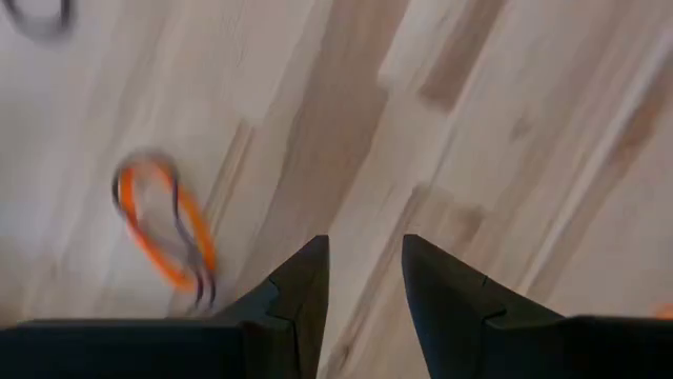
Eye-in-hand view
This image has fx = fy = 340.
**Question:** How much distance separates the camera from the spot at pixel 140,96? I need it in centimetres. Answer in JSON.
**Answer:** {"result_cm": 17.7}

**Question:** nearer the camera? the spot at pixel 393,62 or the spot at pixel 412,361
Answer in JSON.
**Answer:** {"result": "spot at pixel 393,62"}

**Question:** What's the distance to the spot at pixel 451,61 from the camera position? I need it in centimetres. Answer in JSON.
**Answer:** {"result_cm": 17.5}

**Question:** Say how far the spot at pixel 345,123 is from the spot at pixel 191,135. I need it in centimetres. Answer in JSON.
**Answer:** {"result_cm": 8.2}

